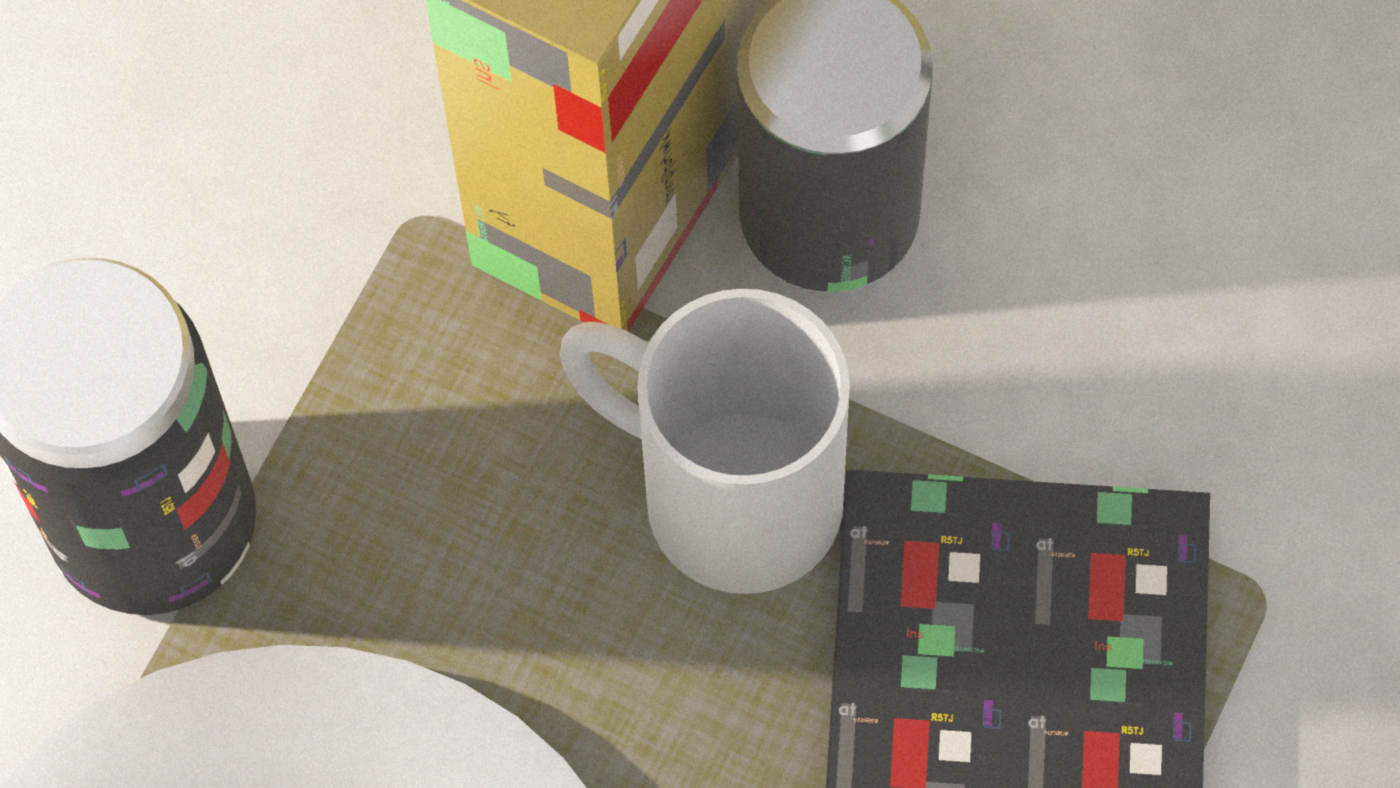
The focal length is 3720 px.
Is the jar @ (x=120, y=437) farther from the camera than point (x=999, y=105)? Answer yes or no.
No.

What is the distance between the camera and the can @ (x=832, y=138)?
1.24 metres.

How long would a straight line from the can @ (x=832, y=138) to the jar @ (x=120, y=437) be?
0.26 metres.

